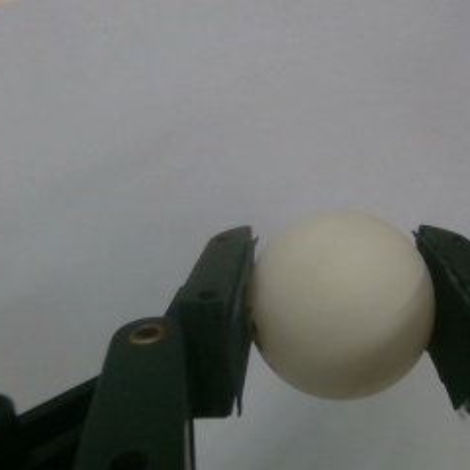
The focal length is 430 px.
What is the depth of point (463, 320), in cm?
7.5
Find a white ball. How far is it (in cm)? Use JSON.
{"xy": [341, 296], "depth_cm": 7.9}
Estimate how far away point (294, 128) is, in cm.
27.9
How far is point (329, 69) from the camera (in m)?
0.319
